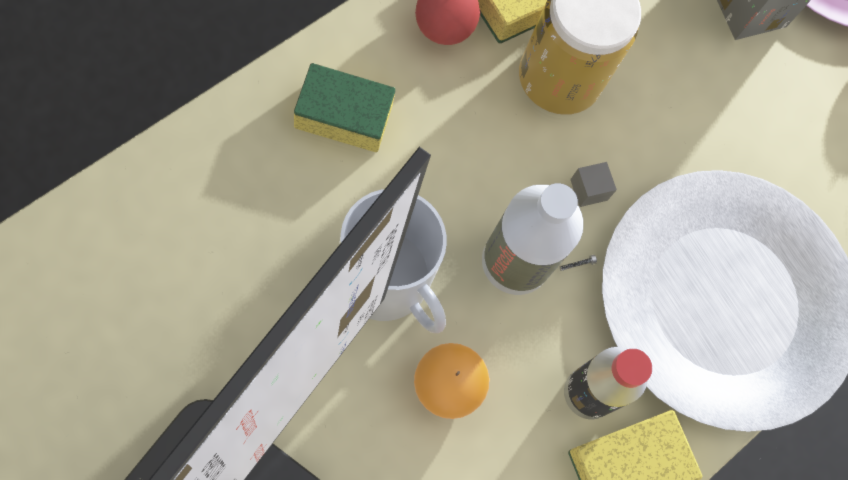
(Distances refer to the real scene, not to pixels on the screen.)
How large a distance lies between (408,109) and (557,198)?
24.8cm

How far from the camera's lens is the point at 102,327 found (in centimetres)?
89.1

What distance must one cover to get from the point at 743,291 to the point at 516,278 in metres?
0.239

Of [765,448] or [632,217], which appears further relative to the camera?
[765,448]

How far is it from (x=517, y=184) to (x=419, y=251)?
0.122 metres

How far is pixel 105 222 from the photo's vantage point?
921 mm

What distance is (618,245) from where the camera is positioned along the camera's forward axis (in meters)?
0.952

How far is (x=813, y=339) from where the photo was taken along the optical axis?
958 mm

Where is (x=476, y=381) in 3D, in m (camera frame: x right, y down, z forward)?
(0.045, 0.122, 0.858)

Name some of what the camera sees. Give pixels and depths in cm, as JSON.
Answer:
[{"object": "plate", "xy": [730, 299], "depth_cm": 96.6}, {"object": "jar", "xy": [577, 51], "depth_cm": 89.6}]

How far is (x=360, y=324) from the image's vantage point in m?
0.783

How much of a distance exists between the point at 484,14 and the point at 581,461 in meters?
0.456

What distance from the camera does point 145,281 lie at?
0.908 metres

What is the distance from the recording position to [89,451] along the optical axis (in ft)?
2.812

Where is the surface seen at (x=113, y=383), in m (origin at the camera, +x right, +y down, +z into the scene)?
(-0.273, 0.126, 0.877)

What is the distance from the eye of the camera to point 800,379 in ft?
3.085

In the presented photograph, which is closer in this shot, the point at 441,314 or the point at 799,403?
the point at 441,314
